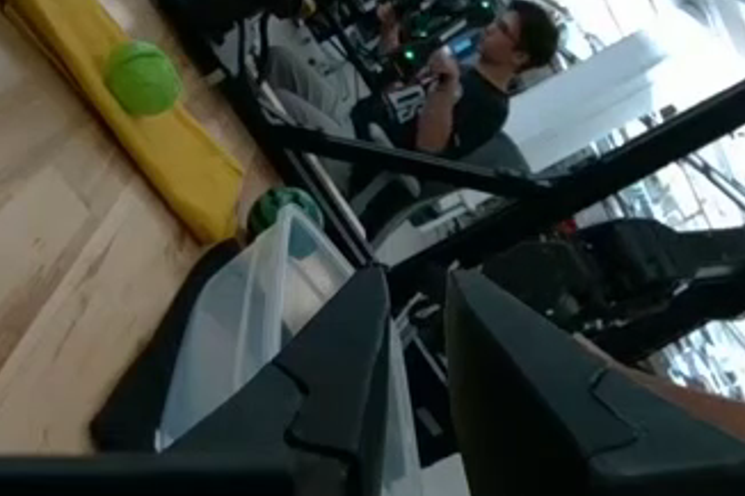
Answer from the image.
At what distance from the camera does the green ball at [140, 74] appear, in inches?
The camera is 19.5 inches from the green ball at [140, 74].
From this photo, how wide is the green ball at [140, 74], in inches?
About 2.1 inches.
